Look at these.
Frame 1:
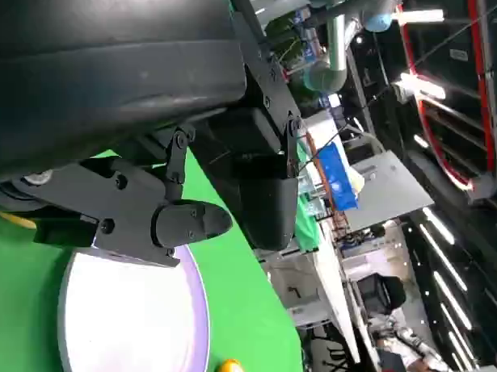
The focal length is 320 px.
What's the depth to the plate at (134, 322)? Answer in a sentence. The distance between the lens and the plate at (134, 322) is 29 centimetres.
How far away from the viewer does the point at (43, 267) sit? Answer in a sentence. From where the picture was taken, the point at (43, 267) is about 23 centimetres away.
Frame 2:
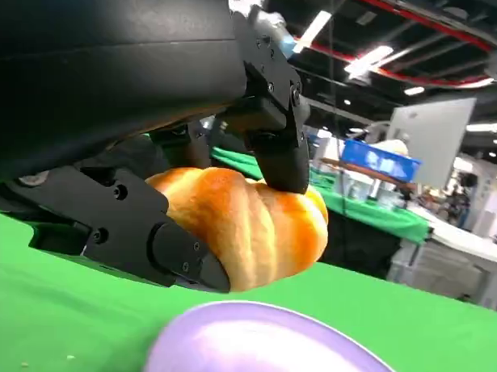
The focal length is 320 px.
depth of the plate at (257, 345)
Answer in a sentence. In camera coordinates, the plate at (257, 345) has a depth of 26 centimetres.
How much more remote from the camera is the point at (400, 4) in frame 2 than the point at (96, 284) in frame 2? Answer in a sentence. The point at (400, 4) in frame 2 is farther from the camera than the point at (96, 284) in frame 2 by 352 centimetres.
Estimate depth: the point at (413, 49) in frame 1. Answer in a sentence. The distance from the camera to the point at (413, 49) in frame 1 comes out to 522 centimetres.
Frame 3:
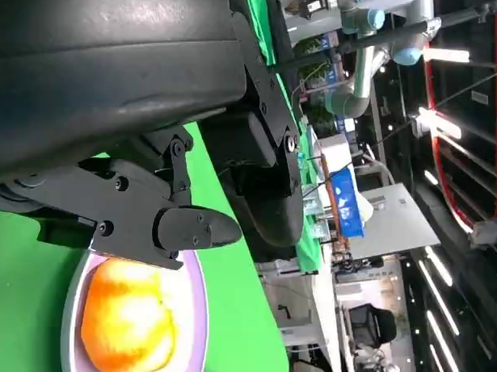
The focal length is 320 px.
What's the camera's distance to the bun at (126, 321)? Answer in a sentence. In this image, the depth of the bun at (126, 321) is roughly 22 centimetres.
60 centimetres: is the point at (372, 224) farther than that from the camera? yes
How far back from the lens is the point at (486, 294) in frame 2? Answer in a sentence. The z-distance from the camera to the point at (486, 294) in frame 2 is 102 centimetres.
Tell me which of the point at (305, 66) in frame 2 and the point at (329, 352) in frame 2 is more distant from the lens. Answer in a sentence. Of the pair the point at (305, 66) in frame 2 and the point at (329, 352) in frame 2, the one farther out is the point at (305, 66) in frame 2.
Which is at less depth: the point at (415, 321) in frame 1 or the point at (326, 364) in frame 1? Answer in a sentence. Comparing the point at (415, 321) in frame 1 and the point at (326, 364) in frame 1, the smaller distance from the camera belongs to the point at (326, 364) in frame 1.
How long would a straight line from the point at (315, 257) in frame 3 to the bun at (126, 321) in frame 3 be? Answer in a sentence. The straight-line distance between the point at (315, 257) in frame 3 and the bun at (126, 321) in frame 3 is 88 centimetres.
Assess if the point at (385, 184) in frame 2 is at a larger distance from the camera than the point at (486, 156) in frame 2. no
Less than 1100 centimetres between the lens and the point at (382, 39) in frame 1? yes
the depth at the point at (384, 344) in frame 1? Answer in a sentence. The camera is separated from the point at (384, 344) in frame 1 by 237 centimetres.
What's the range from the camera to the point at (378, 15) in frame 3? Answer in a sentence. Looking through the camera, the point at (378, 15) in frame 3 is about 129 centimetres away.
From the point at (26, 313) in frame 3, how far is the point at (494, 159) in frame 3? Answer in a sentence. The distance separating the point at (26, 313) in frame 3 and the point at (494, 159) in frame 3 is roughly 566 centimetres.
